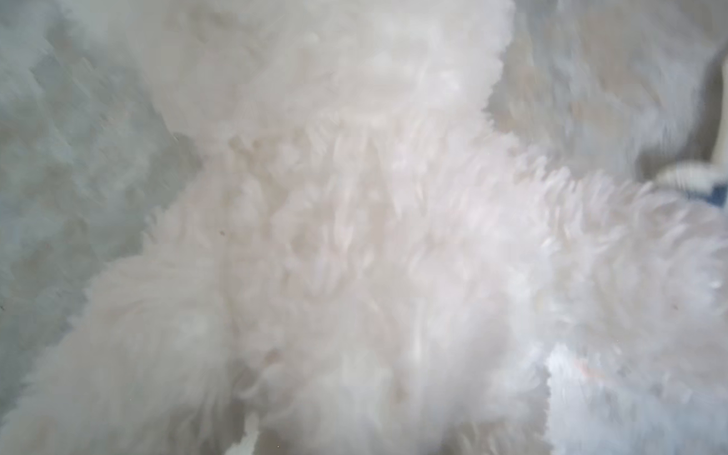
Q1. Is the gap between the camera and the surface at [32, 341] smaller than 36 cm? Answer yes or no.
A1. Yes.

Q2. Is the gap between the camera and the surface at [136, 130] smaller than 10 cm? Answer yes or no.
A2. No.

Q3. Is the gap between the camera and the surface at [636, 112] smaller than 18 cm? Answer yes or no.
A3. No.

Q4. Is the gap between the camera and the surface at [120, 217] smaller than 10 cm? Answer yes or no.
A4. No.

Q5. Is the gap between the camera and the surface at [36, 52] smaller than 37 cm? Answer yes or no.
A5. Yes.

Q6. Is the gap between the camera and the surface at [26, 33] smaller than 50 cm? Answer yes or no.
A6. Yes.

